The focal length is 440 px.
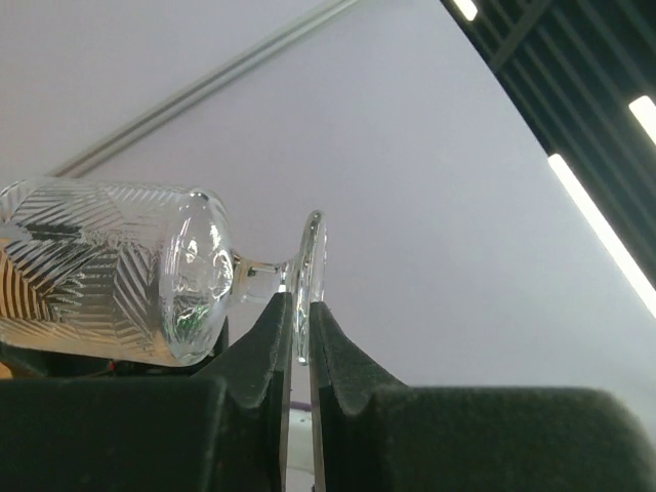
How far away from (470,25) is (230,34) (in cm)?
298.0

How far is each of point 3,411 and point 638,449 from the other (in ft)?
0.149

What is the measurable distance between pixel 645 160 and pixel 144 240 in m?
2.952

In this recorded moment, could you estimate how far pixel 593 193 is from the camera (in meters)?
2.836

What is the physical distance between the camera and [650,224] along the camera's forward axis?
261.6 centimetres

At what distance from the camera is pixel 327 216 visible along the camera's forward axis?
2.735 ft

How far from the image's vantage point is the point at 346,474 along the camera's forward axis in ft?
0.159

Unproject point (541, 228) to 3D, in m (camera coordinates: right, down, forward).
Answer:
(0.393, -0.033, 0.838)

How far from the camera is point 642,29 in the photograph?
2.108 meters

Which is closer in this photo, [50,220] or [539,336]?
[50,220]

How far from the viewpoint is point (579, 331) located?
0.812m

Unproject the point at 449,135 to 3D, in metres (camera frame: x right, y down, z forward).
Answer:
(0.230, -0.210, 0.858)

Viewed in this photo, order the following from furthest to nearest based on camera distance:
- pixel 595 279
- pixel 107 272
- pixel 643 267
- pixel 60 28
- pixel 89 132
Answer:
pixel 643 267 > pixel 595 279 > pixel 89 132 > pixel 60 28 > pixel 107 272

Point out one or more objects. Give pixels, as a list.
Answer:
- wine glass [96, 273]

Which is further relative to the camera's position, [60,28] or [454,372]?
[454,372]

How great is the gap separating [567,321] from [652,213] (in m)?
2.254

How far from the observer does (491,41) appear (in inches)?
122.78

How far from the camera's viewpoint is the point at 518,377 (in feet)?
2.616
